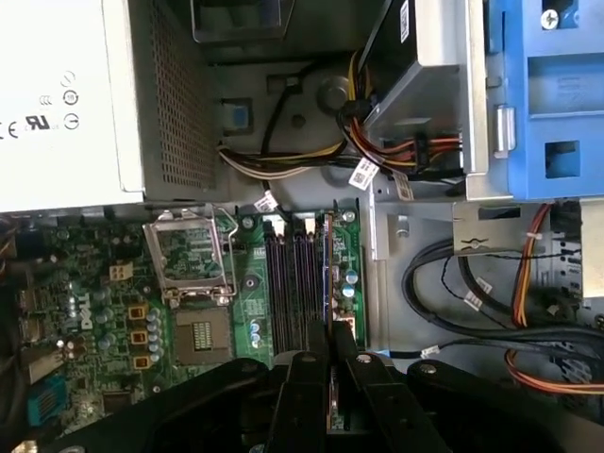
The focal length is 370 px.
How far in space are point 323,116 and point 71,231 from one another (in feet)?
0.654

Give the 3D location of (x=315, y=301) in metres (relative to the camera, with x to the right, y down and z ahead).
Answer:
(0.009, 0.050, 0.265)

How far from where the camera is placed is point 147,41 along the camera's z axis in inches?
5.14

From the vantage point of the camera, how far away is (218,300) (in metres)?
0.268

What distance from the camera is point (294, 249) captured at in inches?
10.29

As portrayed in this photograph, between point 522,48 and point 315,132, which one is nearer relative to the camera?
point 522,48

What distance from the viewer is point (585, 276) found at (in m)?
0.123

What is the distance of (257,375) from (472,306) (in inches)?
8.63

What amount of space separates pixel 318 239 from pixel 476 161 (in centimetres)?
15.5

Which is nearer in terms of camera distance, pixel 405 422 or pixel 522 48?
pixel 405 422

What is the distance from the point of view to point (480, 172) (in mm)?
119

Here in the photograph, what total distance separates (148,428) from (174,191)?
0.094m

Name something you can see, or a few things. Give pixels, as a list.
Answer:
- ram (329,274)

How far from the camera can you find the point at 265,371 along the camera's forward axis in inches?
4.35

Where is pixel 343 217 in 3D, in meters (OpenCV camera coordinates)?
(0.029, -0.010, 0.266)

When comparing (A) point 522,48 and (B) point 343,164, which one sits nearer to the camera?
(A) point 522,48

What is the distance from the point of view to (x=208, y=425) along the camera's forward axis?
0.311 ft

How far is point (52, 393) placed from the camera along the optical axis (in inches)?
10.44
